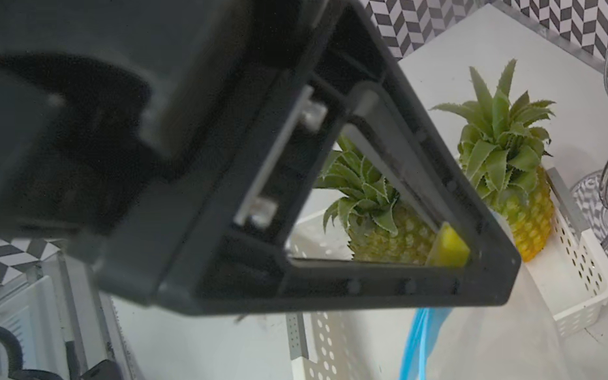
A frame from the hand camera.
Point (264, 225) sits 9.4 centimetres from the camera.
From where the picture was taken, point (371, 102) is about 10.5 centimetres away.
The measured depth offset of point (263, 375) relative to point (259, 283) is 41.9 centimetres.
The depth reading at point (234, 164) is 8.8 centimetres.
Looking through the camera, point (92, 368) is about 59.7 centimetres away.
